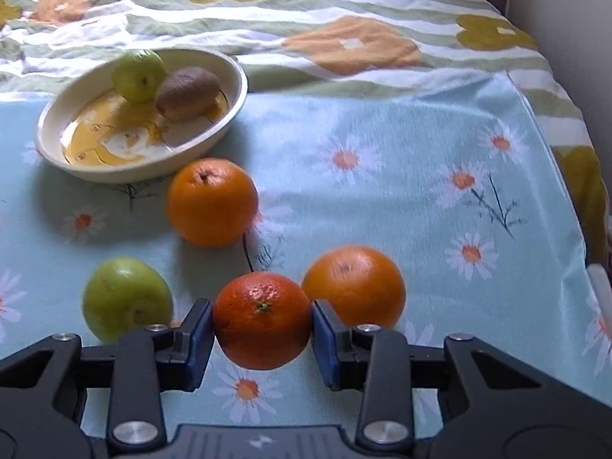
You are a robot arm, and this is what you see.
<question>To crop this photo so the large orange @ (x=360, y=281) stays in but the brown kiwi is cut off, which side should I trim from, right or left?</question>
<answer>Left.</answer>
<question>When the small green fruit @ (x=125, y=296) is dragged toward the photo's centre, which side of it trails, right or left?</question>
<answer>Left.</answer>
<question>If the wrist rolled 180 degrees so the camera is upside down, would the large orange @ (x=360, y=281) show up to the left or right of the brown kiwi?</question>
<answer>Left.</answer>
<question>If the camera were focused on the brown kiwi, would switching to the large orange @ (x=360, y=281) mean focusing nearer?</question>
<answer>Yes.</answer>
